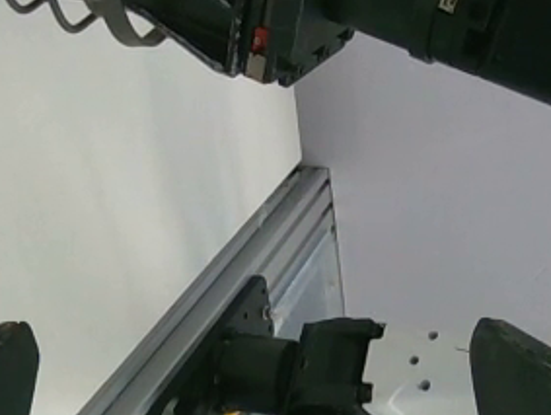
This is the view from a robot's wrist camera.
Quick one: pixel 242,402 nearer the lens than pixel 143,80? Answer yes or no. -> no
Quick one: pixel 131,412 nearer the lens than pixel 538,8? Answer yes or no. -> no
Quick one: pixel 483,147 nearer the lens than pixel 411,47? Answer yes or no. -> no
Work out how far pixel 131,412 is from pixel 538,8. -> 392 millimeters
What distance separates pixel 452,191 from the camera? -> 816 millimeters
